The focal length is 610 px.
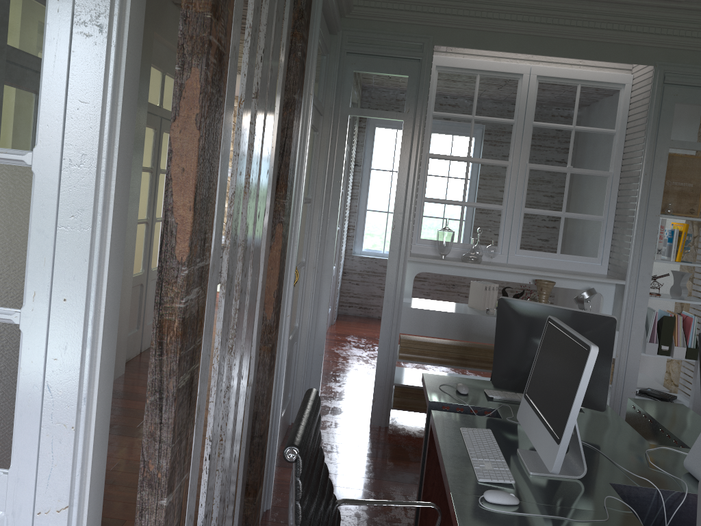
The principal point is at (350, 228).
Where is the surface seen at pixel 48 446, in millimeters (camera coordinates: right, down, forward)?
(-817, 590, 1642)

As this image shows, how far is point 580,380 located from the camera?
6.05 feet

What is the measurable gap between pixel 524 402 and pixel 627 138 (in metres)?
2.79

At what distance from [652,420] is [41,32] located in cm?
284

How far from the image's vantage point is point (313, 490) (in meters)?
1.54

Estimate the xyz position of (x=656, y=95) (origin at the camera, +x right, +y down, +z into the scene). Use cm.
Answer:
(203, -89, 403)

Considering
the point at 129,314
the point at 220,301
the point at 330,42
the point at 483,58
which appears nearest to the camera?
the point at 220,301

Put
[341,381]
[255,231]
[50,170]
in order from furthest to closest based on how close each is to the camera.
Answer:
[341,381] → [255,231] → [50,170]

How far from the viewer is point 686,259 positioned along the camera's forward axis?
15.5 ft

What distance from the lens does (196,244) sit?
1.37m

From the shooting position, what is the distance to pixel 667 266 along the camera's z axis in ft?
16.6

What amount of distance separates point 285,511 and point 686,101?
3.56 m

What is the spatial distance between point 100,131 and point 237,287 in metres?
0.71

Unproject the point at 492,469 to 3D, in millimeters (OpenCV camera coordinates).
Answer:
(468, 792, 1997)

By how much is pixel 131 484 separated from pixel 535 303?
221 cm

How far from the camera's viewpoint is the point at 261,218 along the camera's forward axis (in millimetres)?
2334

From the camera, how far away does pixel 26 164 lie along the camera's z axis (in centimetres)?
163

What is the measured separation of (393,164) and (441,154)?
3.58 metres

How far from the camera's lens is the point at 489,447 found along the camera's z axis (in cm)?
217

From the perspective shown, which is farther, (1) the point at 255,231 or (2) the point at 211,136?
(1) the point at 255,231

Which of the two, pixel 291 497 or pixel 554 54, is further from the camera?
pixel 554 54

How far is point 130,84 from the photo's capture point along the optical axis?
5.43 feet

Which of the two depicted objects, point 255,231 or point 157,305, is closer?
point 157,305
